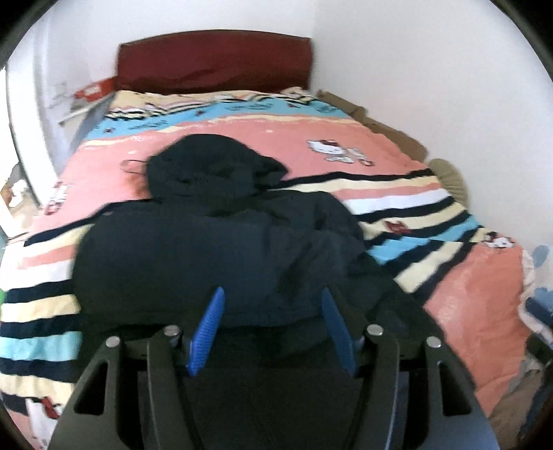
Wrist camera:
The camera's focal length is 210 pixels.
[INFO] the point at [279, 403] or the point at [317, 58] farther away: the point at [317, 58]
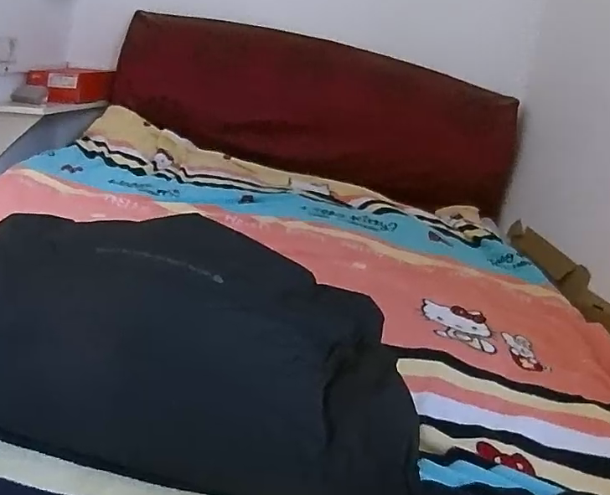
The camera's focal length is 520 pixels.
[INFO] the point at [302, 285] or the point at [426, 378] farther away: the point at [426, 378]
